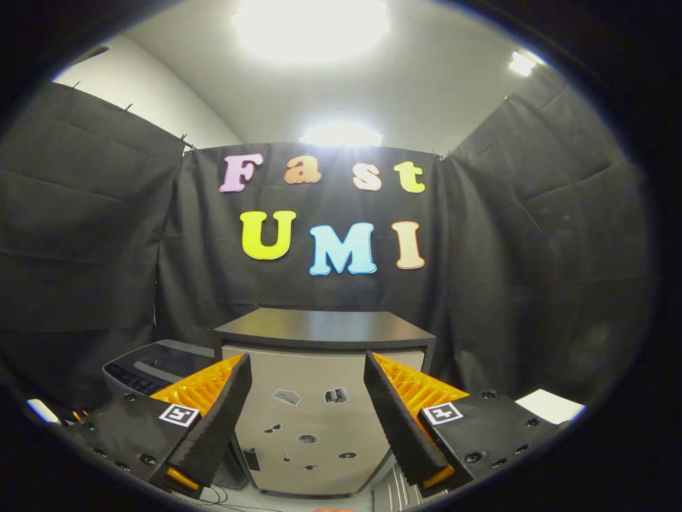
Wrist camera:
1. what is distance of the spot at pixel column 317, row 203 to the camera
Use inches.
51.3
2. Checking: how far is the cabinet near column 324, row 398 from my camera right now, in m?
0.338
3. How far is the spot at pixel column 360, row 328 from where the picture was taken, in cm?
44.8
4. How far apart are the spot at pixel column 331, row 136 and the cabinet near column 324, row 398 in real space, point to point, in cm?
304.4
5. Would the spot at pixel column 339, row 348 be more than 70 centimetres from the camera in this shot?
No
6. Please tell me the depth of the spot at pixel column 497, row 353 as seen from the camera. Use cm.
79.3
